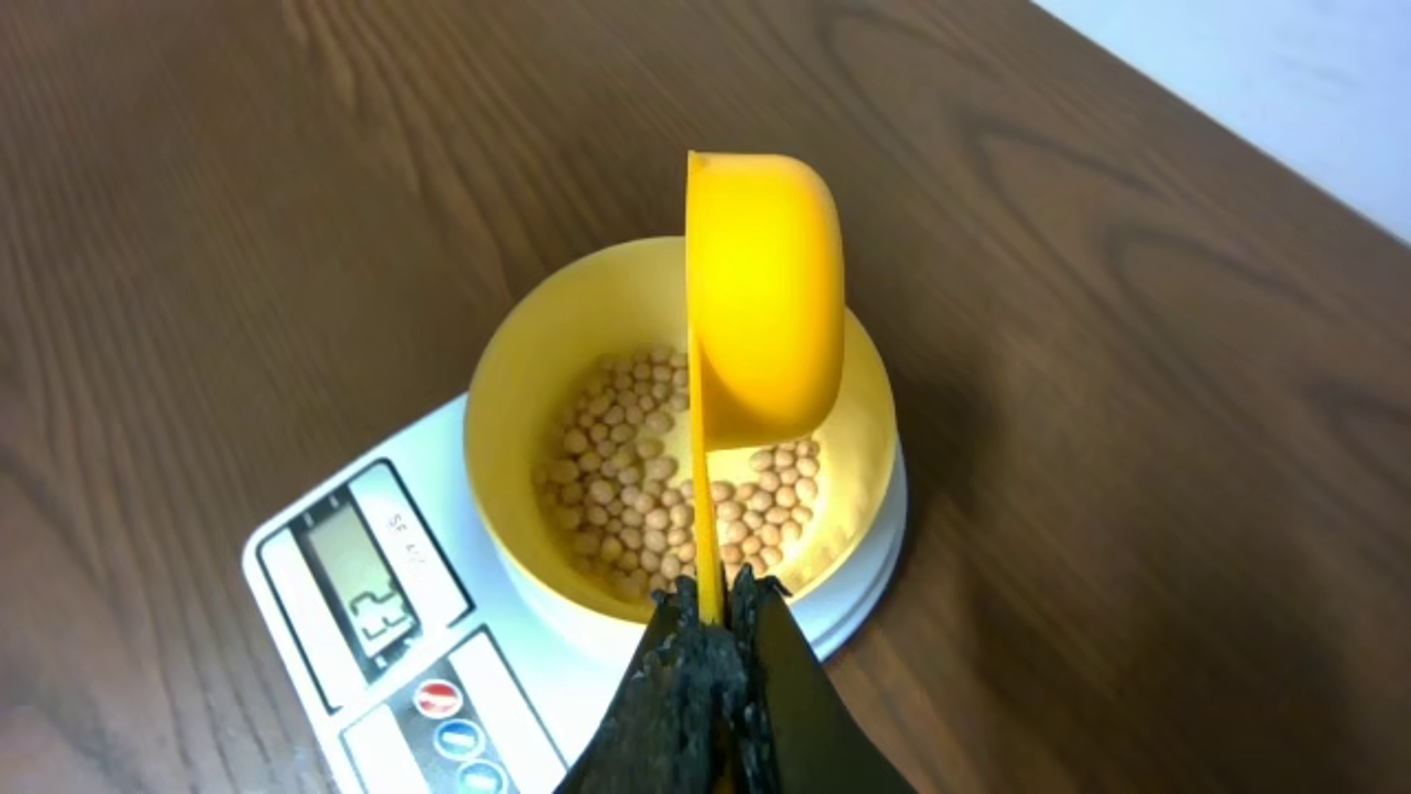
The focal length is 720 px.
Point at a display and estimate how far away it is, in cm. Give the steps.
Location: (369, 596)
Endpoints: (334, 594), (385, 567)
Size in the image = sqrt((385 - 334)**2 + (594 - 567)**2) = 58 px
Physical size ~ 1.9 cm
Depth = focal length * physical size / size in the image = 720 * 1.9 / 58 = 23.6 cm
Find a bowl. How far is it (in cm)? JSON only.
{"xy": [605, 307], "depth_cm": 23.4}
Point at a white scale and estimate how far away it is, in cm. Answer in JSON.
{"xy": [453, 698], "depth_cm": 22.3}
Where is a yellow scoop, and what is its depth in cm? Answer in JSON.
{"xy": [761, 217], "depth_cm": 13.1}
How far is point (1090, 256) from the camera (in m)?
0.327
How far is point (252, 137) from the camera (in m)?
0.359
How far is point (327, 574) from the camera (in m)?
0.243
